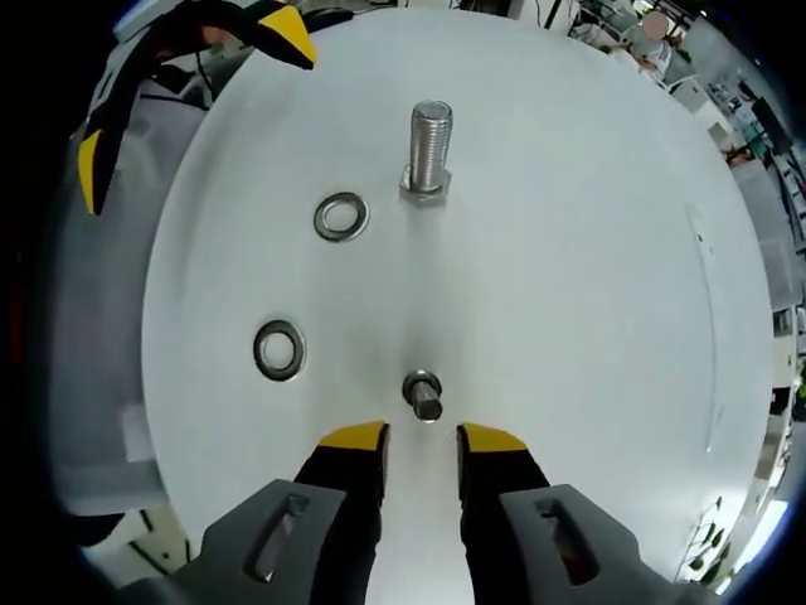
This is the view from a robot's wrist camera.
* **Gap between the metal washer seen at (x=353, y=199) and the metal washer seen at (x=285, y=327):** 5.3 cm
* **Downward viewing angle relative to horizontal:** 79 degrees
